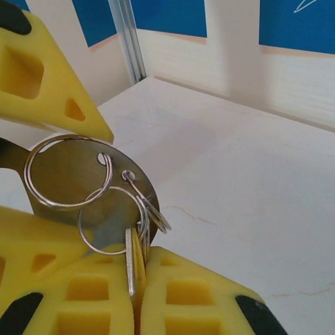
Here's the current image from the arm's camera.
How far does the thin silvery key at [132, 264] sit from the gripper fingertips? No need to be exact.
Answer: Estimated at 2 cm.
